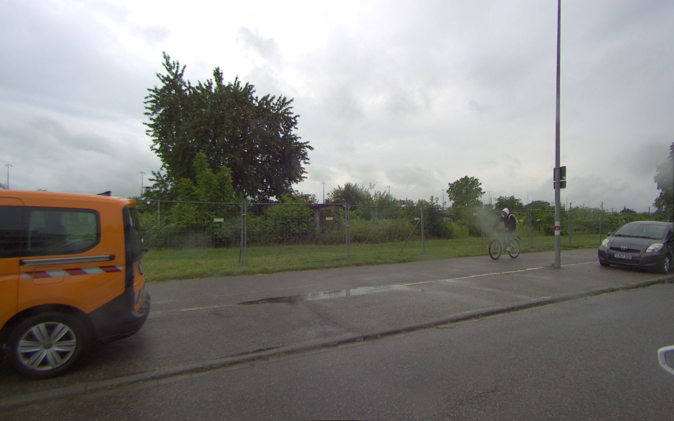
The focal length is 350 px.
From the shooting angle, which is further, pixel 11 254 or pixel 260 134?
pixel 260 134

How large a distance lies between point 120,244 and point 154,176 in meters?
21.1

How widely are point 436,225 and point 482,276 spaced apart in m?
16.3

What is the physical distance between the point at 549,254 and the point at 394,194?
55.4 feet

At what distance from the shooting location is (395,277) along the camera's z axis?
8.42m

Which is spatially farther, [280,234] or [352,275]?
[280,234]

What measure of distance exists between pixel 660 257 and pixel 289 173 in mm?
24011

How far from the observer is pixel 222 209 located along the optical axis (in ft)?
56.4

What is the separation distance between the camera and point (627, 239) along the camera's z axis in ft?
34.9

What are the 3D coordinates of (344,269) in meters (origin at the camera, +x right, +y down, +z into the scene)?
(0.14, 1.52, 9.62)

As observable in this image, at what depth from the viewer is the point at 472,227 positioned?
90.5 feet

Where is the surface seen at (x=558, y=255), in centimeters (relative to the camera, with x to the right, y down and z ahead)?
(798, 148, 1261)

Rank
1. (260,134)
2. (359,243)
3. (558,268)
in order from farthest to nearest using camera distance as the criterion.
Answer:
(260,134) → (359,243) → (558,268)

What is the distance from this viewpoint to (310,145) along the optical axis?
27346 mm

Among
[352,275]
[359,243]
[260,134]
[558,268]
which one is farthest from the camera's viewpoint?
[260,134]

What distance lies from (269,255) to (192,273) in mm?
4176

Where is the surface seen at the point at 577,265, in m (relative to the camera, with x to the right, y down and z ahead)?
(7.16, 1.52, 10.40)

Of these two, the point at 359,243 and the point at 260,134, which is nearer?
the point at 359,243

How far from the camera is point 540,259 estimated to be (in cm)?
1163

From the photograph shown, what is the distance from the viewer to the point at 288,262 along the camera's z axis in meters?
9.97

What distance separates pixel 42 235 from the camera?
338cm

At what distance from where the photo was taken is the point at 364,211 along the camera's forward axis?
2869 centimetres

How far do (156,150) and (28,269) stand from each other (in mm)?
23250
